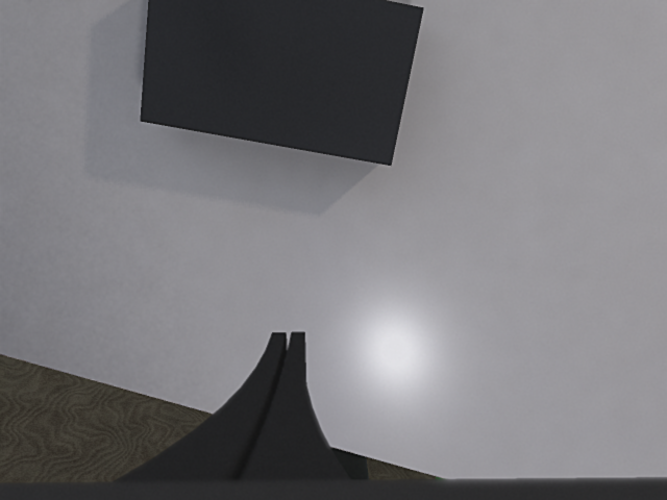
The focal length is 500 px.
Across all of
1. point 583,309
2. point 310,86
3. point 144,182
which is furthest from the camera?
point 583,309

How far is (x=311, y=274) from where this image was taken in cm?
23.8

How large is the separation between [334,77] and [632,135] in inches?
5.42

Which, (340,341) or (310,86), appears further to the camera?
(340,341)

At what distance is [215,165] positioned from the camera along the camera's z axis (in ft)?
0.731

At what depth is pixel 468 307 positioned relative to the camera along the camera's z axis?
0.244 m

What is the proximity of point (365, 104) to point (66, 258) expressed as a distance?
15.6 cm

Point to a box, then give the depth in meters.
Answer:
(282, 71), 0.189 meters

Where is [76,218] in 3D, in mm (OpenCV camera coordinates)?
(-118, -15, 228)

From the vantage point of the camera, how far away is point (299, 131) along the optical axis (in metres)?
0.195

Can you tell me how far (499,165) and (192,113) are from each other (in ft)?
0.440

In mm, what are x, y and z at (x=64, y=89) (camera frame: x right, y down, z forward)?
(-115, -69, 213)

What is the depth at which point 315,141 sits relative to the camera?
0.643 feet

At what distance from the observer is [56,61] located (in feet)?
0.688

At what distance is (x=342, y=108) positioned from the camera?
0.632 ft

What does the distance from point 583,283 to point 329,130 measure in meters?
0.145

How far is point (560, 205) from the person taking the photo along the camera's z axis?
23.0 cm
